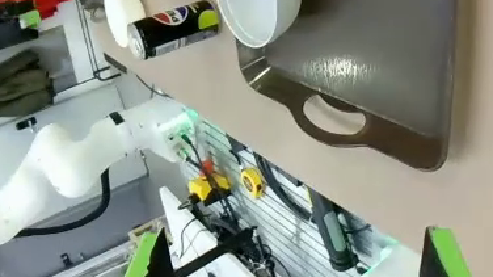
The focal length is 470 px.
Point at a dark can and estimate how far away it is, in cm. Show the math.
Location: (185, 25)
Endpoints: (167, 10), (179, 48)
Size in the image = √((179 − 167)² + (48 − 10)²) = 40 px
True size ≈ 5.1 cm
Distance from the camera = focal length × true size ÷ size in the image = 470 × 5.1 ÷ 40 = 59.9 cm
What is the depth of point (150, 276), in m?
0.117
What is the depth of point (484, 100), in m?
0.335
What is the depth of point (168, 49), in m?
0.588
